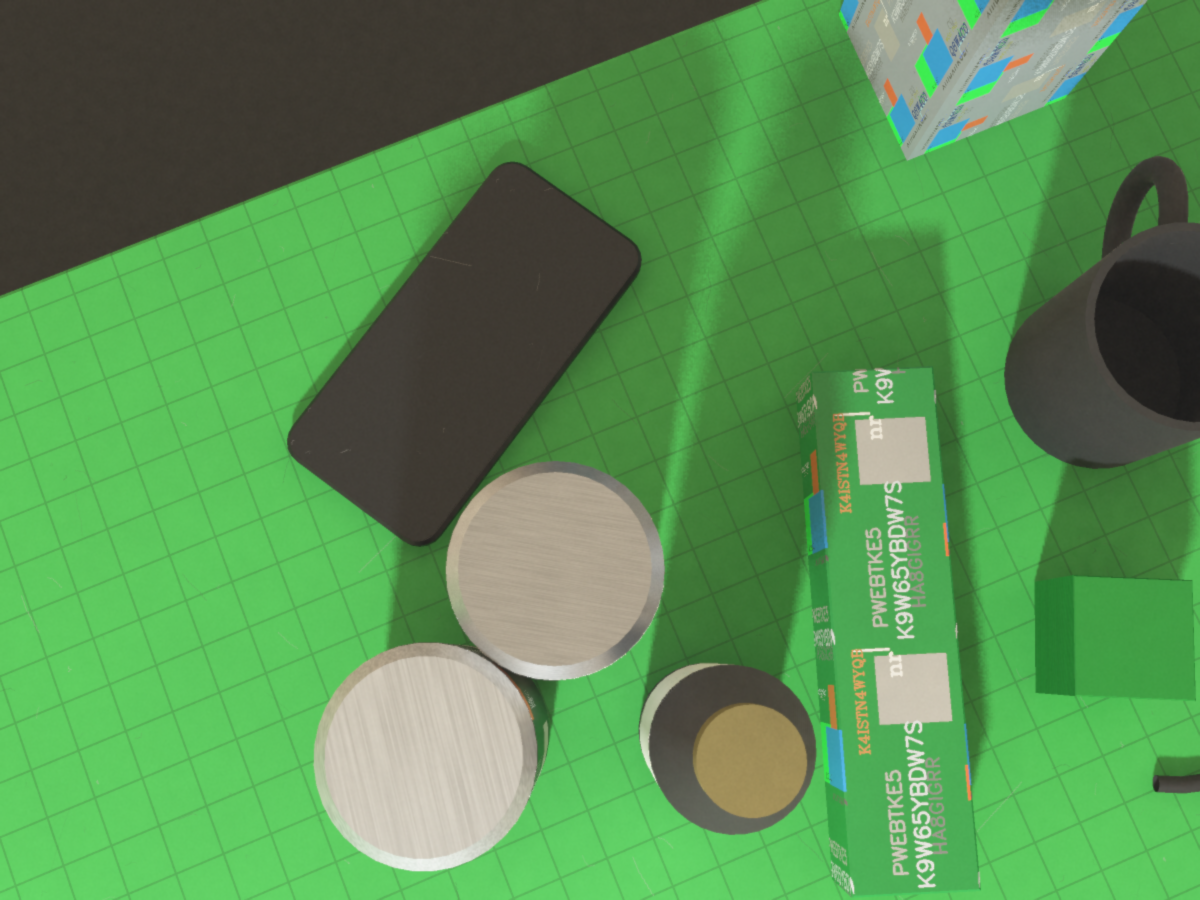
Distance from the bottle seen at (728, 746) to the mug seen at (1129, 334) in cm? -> About 27.7 cm.
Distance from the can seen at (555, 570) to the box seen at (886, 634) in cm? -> About 14.4 cm.
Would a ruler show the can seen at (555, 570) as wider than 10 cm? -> No
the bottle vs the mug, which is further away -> The mug is further.
